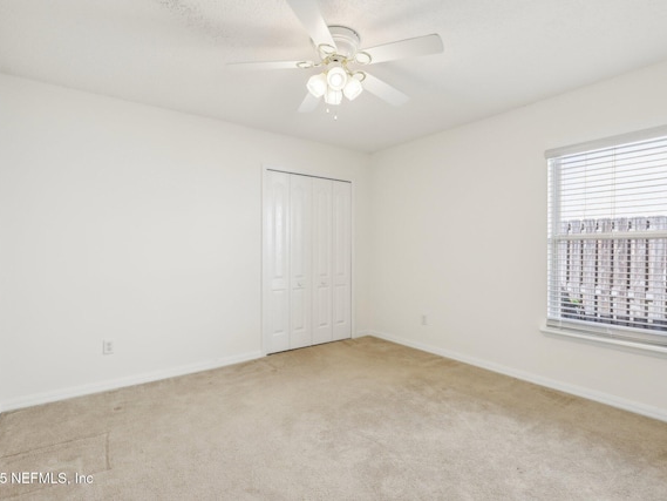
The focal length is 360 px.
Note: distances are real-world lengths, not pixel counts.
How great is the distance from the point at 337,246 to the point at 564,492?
134 inches

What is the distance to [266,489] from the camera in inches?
73.5

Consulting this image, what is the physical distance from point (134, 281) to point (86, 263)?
40cm

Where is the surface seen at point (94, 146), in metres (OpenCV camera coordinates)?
(-2.05, -0.89, 3.13)

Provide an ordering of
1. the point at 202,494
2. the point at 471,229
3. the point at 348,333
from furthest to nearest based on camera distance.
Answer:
1. the point at 348,333
2. the point at 471,229
3. the point at 202,494

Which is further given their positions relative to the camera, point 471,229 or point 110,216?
point 471,229

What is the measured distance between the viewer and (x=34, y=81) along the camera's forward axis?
9.51 ft

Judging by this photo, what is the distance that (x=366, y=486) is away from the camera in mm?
1884

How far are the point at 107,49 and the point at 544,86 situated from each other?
3.29 m

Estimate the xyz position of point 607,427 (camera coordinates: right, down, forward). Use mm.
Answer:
(1889, 1218, 2464)

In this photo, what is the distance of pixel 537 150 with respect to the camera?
3.26m

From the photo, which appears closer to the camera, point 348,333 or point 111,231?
point 111,231

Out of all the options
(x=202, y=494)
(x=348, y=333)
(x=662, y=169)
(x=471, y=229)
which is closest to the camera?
(x=202, y=494)

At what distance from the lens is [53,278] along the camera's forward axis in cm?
296

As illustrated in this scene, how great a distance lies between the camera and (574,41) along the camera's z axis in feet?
7.56

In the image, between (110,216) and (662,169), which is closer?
(662,169)

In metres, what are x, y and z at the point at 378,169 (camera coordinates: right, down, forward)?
(0.62, -1.12, 4.99)

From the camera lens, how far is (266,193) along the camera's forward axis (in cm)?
412

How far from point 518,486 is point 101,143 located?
12.8ft

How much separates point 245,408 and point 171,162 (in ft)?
7.74

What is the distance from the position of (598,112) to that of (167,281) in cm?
402

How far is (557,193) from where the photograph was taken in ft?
10.5

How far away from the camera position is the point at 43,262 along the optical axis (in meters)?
2.93
